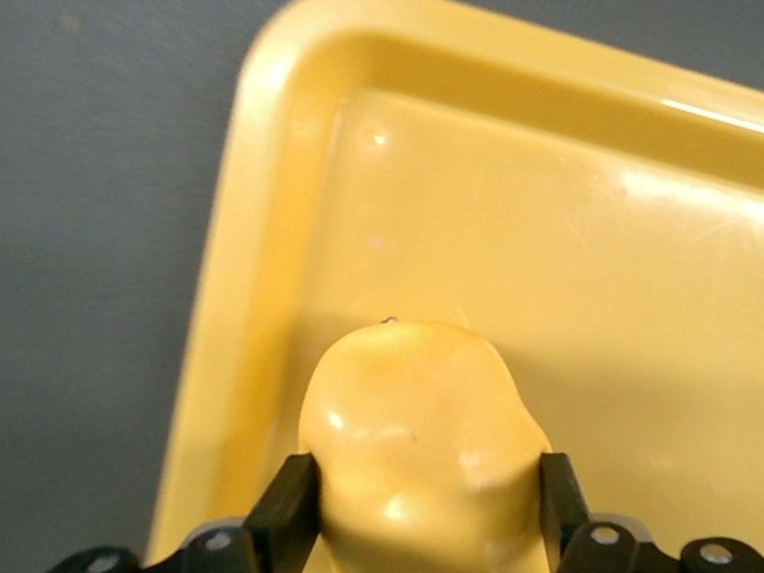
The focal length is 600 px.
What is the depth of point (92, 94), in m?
0.194
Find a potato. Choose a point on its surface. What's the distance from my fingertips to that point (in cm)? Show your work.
Where the fingertips would meet: pixel (429, 508), depth ≈ 16.4 cm
Potato: pixel (417, 461), depth ≈ 14.1 cm
Ahead = object depth − fingertip depth = 14.1 − 16.4 = -2.3 cm
Right of the fingertips ≈ -0.2 cm
Down from the fingertips ≈ -2.0 cm
Straight-line distance = √(ahead² + right² + down²) = √((-2.3)² + (-0.2)² + (-2.0)²) = 3.1 cm
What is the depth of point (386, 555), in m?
0.142
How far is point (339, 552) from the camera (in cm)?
14.7
